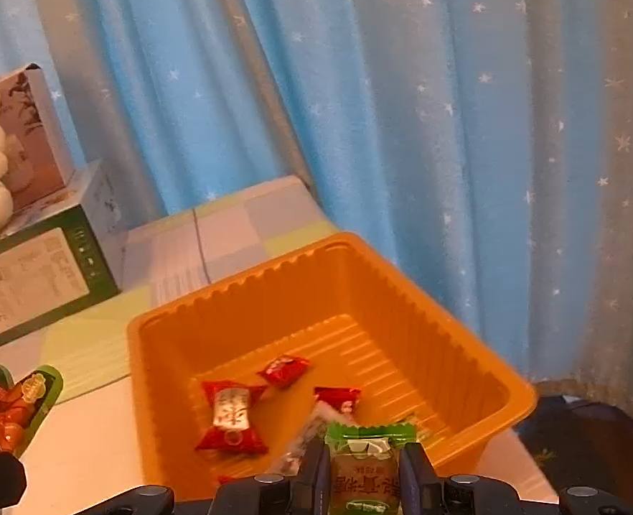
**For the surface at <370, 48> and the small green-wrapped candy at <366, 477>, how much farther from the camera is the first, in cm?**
71

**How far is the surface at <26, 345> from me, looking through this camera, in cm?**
60

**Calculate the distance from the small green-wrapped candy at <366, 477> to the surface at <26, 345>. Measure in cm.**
60

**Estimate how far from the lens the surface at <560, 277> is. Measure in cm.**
104

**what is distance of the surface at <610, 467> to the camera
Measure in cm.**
104

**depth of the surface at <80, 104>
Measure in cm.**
79

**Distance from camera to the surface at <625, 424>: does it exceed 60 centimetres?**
yes

